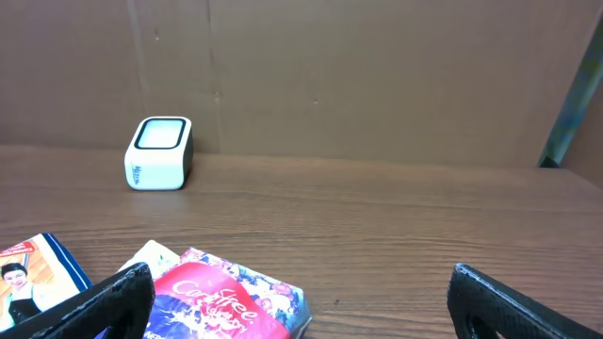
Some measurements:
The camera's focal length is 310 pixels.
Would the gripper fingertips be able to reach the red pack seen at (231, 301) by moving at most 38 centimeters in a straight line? Yes
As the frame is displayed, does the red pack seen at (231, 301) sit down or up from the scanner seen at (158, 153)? Down
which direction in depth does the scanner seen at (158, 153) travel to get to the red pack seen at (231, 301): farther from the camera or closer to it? Closer
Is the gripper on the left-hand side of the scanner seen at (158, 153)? No
